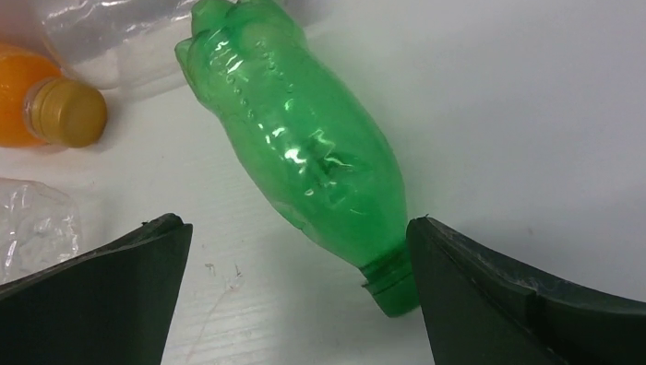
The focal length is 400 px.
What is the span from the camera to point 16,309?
0.06m

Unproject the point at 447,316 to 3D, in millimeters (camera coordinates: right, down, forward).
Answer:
(34, 37, 113)

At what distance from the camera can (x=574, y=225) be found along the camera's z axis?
0.18 metres

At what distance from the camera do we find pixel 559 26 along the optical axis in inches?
8.17

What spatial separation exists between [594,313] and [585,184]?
5.79 inches

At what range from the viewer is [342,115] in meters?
0.16

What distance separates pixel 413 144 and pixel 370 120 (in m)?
0.05

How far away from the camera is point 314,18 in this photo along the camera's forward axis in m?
0.24

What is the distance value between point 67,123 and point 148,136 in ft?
0.14

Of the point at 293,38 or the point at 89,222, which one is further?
the point at 89,222

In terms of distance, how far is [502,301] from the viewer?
0.08 m

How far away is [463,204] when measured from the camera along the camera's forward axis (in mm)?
192

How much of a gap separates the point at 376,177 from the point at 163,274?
0.08m

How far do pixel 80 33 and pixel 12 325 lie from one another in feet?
0.75

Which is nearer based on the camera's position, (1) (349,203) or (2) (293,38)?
(1) (349,203)

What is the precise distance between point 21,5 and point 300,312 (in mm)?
245

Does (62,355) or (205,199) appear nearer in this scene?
(62,355)

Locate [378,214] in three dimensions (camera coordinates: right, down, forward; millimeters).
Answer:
(21, 12, 154)

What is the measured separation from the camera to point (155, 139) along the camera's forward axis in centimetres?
23.9

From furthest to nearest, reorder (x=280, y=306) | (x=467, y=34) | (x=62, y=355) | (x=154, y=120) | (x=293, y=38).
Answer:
1. (x=154, y=120)
2. (x=467, y=34)
3. (x=280, y=306)
4. (x=293, y=38)
5. (x=62, y=355)

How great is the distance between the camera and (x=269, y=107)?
0.16m

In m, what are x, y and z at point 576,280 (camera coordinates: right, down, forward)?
(0.107, 0.042, 0.174)

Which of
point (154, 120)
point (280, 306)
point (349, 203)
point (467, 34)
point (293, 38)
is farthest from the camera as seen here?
point (154, 120)
